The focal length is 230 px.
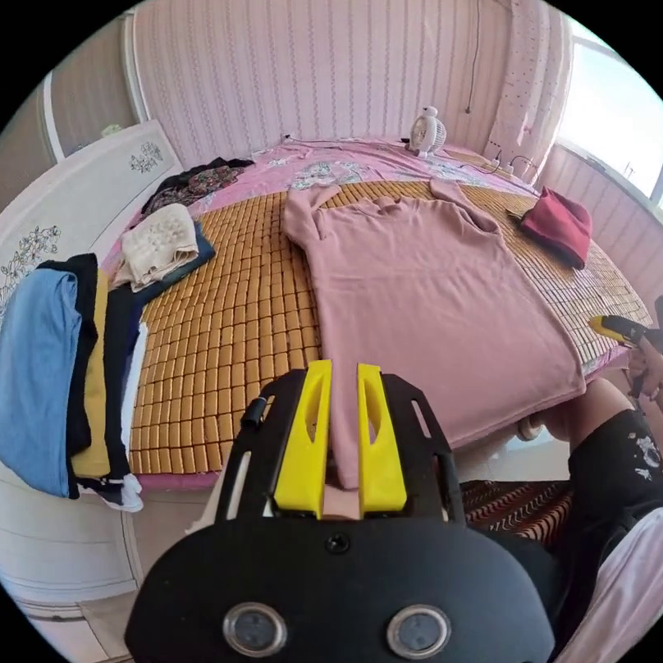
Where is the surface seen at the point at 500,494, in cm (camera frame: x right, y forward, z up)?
(37.8, 34.2, -35.4)

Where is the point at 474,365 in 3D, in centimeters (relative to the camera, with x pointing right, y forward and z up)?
(22.2, 31.2, -4.8)

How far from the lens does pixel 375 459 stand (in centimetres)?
6.7

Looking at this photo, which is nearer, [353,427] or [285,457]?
[285,457]

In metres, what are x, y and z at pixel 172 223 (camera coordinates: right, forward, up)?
(-0.430, 0.513, 0.303)

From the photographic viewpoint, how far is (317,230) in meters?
0.51

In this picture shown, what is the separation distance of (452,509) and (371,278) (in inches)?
16.06

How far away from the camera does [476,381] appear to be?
29.8 centimetres

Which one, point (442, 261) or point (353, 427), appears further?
point (442, 261)

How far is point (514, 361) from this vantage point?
0.31 m

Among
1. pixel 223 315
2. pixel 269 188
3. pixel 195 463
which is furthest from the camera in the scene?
pixel 269 188

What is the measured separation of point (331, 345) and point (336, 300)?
91 millimetres

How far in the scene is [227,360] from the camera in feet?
1.17

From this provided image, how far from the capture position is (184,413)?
0.31 m

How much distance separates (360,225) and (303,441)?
57.2 cm

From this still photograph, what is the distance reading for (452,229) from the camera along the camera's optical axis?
1.748 ft

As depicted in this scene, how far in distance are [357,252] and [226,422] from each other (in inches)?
15.94

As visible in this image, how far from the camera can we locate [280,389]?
9.8 centimetres

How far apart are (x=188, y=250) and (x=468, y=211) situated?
0.74m

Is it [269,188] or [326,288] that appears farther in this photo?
[269,188]

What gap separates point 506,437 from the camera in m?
0.70

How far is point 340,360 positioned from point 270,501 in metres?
0.28

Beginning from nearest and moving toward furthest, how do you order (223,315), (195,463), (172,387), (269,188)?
(195,463)
(172,387)
(223,315)
(269,188)
